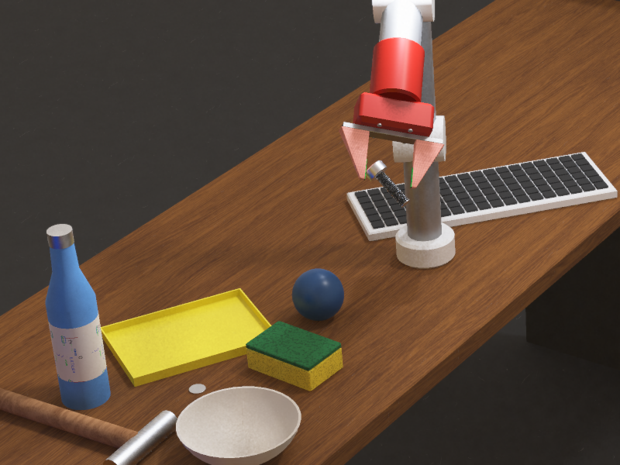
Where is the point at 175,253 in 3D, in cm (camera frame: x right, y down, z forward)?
(-18.5, 2.8, 260.5)

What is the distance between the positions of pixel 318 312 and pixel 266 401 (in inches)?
8.12

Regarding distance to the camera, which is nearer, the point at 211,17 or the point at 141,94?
the point at 141,94

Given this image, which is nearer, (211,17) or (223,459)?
(223,459)

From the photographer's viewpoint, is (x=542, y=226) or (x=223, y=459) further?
(x=542, y=226)

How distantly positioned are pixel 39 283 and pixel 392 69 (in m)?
2.210

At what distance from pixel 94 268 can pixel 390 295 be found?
0.419 meters

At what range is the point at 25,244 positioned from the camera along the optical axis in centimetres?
428.0

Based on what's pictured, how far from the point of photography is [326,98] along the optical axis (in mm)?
4853

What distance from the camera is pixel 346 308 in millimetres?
2439

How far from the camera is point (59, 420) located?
7.307ft

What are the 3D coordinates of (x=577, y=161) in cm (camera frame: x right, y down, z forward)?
(38.5, -10.2, 271.5)

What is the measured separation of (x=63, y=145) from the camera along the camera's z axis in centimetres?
472.7

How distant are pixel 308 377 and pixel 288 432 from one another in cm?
11.1

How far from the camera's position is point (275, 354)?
90.01 inches

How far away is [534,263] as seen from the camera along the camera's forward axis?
8.207 ft

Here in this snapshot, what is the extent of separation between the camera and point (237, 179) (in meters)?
2.788
